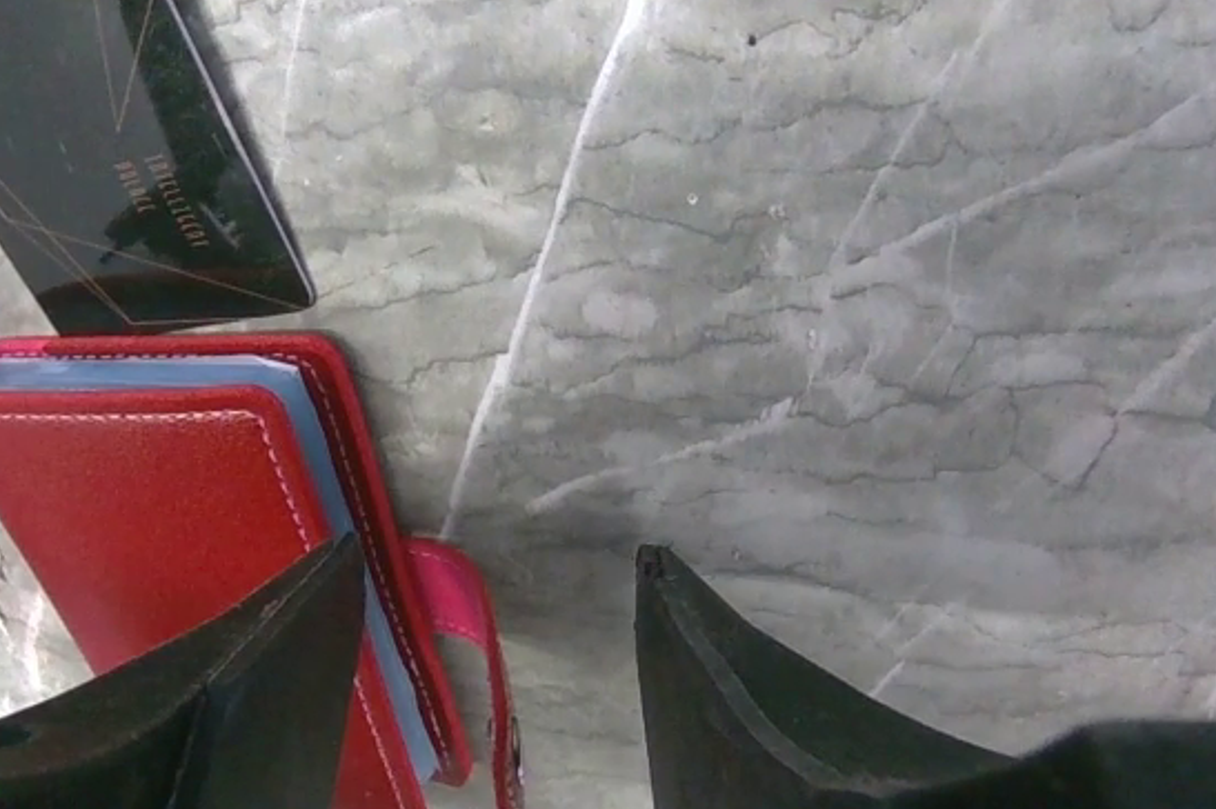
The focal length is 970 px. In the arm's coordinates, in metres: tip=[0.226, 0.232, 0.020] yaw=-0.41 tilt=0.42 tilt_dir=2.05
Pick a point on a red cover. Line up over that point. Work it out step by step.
Red cover: at (143, 485)
Where the gripper would land: (520, 512)
Offset right in the image ≈ -0.056 m
Offset up in the image ≈ 0.007 m
Image right, in the arm's axes = (cos(yaw), sin(yaw)) = (cos(-0.41), sin(-0.41)) = (0.917, -0.399)
Image up, in the arm's axes = (-sin(yaw), cos(yaw)) = (0.399, 0.917)
Move = offset right * image right + offset up * image up = -0.056 * (0.917, -0.399) + 0.007 * (0.399, 0.917) = (-0.049, 0.029) m
New position = tip + move = (0.226, 0.232) + (-0.049, 0.029) = (0.177, 0.261) m
Length of the move = sqrt((-0.049)^2 + 0.029^2) = 0.057 m
Lined up already (within 0.02 m)? 0.057 >= 0.02, so no
